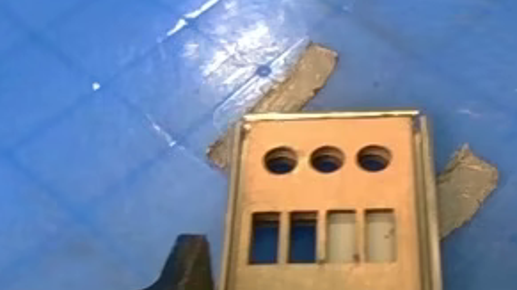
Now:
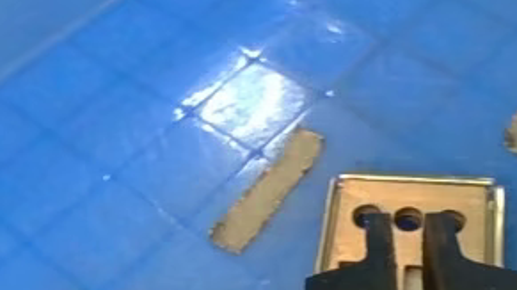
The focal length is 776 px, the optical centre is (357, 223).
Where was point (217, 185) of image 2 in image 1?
[218, 101]
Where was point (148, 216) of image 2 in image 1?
[140, 130]
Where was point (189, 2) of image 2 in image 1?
out of view
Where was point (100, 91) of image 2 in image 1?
out of view
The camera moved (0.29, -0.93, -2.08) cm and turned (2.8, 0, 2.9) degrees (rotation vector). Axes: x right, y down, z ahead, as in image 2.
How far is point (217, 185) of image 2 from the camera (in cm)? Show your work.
Same point in image 1: (218, 101)
Lens distortion: small
With the camera's turn undone = (218, 101) rotated by (-2.8, 0, -2.9) degrees = (214, 147)
Parallax in y = 147 - 185 = -38 px
Pixels from centre = 147 - 223 = -76 px
Depth = (focal length * move down - pixels from centre * move ahead) / parallax = (776 * (-0.93) - (-76) * (-2.08)) / (-38) = (-721.68 - 158.08) / (-38) = -879.76 / (-38) = 23.2 cm
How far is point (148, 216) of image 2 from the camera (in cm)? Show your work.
Same point in image 1: (140, 130)
Lens distortion: small
With the camera's turn undone = (140, 130) rotated by (-2.8, 0, -2.9) degrees = (137, 179)
Parallax in y = 179 - 216 = -37 px
Pixels from centre = 179 - 223 = -44 px
Depth = (focal length * move down - pixels from centre * move ahead) / parallax = (776 * (-0.93) - (-44) * (-2.08)) / (-37) = (-721.68 - 91.52) / (-37) = -813.2 / (-37) = 22.0 cm
